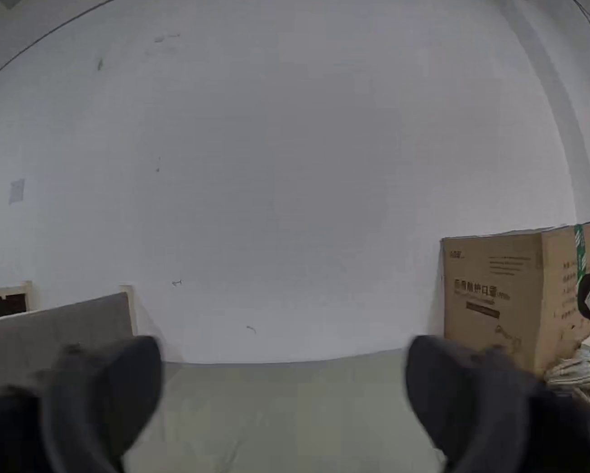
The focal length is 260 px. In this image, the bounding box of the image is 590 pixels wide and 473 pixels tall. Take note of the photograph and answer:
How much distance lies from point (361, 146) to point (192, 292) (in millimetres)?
1046

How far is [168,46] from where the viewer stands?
1154 mm

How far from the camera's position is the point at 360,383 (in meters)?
0.833

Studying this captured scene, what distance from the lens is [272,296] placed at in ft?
3.653

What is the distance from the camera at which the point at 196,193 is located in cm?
112.4

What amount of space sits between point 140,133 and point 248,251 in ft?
2.828

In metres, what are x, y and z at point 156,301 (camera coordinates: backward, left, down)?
(-1.098, 0.662, 0.322)

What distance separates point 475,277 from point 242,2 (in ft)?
6.622

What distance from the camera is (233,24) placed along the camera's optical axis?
3.835 feet

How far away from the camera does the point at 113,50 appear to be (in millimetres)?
1152

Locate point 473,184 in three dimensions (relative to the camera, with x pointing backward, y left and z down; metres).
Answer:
(-1.156, -0.964, -0.268)

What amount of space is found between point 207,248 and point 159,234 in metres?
0.258

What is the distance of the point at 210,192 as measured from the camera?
112.6 centimetres

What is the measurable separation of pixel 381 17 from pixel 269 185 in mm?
1344

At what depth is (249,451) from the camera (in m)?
0.502

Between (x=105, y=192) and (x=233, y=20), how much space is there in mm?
1266

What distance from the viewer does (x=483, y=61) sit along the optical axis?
3.916ft

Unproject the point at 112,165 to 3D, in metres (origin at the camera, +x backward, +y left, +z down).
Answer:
(-1.121, 0.978, -0.374)
